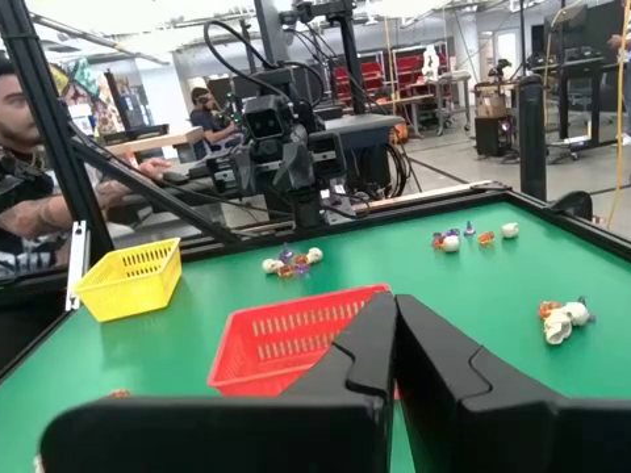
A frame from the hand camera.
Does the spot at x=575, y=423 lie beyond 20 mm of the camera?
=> yes
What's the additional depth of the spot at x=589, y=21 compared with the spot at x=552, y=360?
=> 2651 mm
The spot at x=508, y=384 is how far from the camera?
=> 58 mm
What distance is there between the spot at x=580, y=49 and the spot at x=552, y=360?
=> 3608 mm
